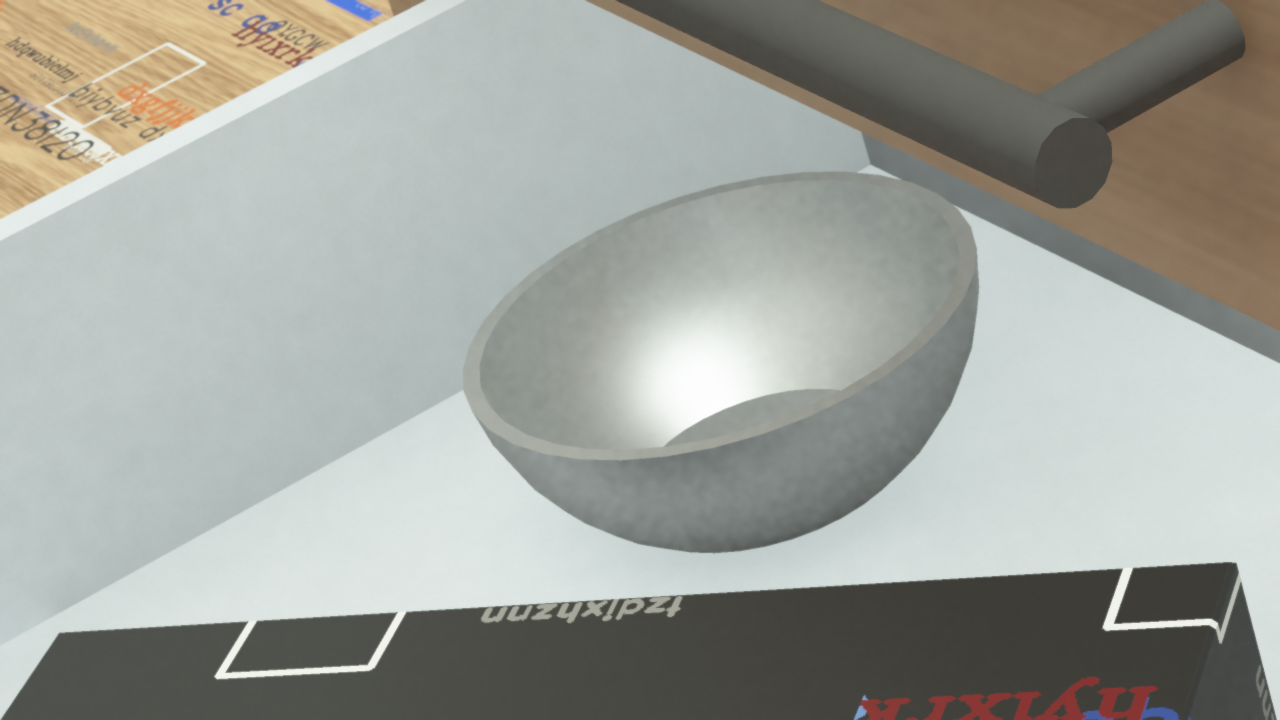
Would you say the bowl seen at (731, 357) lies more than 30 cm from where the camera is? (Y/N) Y
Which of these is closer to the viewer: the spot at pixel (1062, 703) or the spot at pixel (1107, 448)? spot at pixel (1062, 703)
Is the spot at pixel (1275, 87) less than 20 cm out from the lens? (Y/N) N
